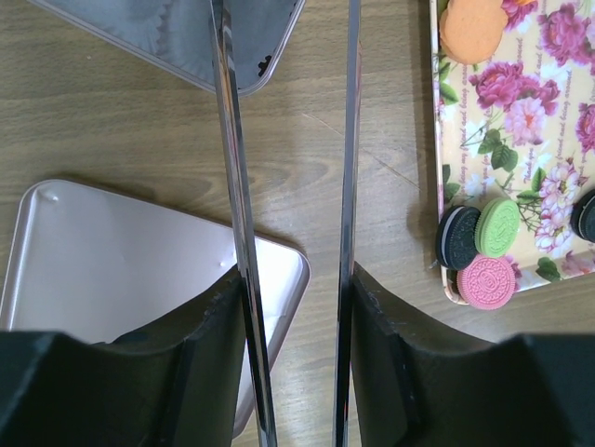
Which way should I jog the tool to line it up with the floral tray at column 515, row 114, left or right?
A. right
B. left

A

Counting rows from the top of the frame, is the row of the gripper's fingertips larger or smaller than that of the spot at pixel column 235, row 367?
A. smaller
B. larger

A

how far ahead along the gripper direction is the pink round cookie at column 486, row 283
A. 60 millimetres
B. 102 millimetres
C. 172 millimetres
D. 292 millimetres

A

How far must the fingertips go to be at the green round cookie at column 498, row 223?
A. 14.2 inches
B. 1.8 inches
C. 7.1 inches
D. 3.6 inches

C

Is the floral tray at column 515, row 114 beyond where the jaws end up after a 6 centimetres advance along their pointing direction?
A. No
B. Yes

B

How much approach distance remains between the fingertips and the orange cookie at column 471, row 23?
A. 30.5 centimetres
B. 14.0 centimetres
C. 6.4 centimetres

B

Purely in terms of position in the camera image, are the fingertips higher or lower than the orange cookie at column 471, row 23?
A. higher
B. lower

B

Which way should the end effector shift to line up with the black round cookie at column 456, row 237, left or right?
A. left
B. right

B

